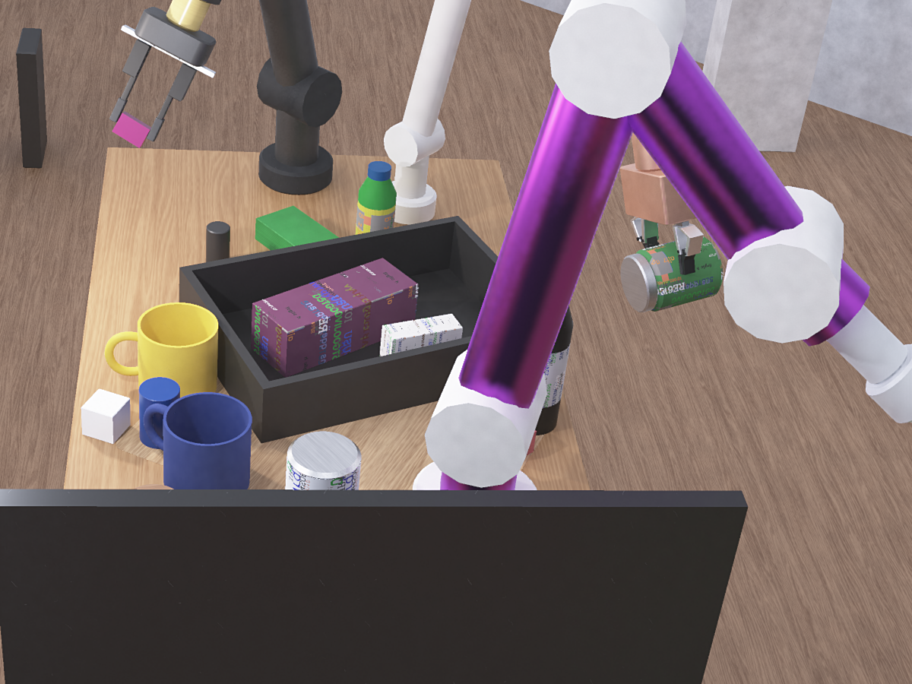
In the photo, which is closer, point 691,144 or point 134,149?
point 691,144

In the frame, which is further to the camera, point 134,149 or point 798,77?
point 798,77

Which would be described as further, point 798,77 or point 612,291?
point 798,77

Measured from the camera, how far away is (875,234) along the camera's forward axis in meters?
4.273

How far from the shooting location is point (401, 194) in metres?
2.200

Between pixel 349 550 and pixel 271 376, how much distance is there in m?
0.643

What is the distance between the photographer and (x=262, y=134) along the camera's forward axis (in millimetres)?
4391

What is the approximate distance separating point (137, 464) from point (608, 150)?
648mm

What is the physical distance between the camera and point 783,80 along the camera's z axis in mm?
4478

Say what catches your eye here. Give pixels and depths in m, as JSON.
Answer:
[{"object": "jar", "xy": [664, 279], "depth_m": 1.965}, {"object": "bottle", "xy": [376, 200], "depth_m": 2.082}]

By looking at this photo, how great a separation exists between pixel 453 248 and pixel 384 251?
3.91 inches

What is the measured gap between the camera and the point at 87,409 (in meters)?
1.751

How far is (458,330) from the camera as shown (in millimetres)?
1884

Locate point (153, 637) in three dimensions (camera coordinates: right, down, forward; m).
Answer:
(-0.244, 0.238, 1.303)

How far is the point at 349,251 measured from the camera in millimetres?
2028

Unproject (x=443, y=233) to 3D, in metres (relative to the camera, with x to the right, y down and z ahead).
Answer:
(-0.016, -0.140, 2.086)

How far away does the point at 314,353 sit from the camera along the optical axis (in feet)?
6.239

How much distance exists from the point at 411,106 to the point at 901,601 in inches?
61.35
